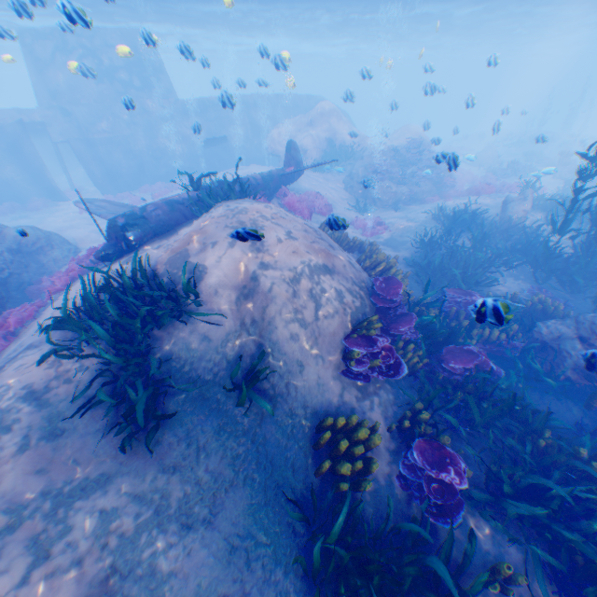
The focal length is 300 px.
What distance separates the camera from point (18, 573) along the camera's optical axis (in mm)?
3445

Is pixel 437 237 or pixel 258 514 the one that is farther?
pixel 437 237

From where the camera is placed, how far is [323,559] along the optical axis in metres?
4.28

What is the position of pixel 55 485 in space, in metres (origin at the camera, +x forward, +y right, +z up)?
(4.07, -3.32, -2.55)

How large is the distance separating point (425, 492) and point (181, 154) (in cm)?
2881

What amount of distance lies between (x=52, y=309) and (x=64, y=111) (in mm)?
23703

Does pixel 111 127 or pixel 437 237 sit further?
pixel 111 127

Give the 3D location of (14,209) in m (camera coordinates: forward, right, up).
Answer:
(20.84, -19.83, 6.22)

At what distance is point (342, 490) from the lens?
4645 mm

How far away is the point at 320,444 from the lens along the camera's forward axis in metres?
4.96

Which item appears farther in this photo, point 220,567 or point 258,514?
point 258,514

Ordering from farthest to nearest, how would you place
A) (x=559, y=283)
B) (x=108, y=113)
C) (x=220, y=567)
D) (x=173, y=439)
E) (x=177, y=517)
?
(x=108, y=113) → (x=559, y=283) → (x=173, y=439) → (x=177, y=517) → (x=220, y=567)

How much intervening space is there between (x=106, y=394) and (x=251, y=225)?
432cm

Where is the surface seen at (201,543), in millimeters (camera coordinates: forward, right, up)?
(4152, -1356, -3406)

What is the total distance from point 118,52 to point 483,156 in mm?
31862

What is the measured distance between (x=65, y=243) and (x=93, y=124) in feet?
48.3

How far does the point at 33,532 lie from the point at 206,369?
2924 mm

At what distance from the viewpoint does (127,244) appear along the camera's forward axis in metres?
6.95

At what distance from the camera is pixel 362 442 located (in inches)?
203

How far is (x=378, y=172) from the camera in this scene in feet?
62.3

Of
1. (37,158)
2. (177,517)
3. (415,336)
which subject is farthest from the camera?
(37,158)

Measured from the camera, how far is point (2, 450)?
13.9 ft

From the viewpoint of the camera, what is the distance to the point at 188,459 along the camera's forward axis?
4797 mm
